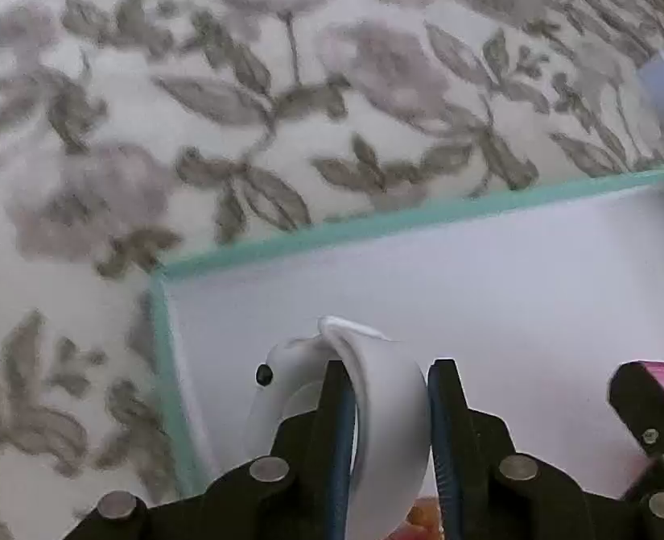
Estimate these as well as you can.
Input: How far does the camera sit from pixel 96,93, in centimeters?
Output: 20.9 cm
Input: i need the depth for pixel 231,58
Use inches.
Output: 9.1 in
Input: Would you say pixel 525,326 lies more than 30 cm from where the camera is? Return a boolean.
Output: False
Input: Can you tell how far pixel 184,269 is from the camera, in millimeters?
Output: 162 mm
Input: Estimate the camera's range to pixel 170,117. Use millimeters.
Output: 211 mm
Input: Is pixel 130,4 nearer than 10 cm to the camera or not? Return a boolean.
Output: False
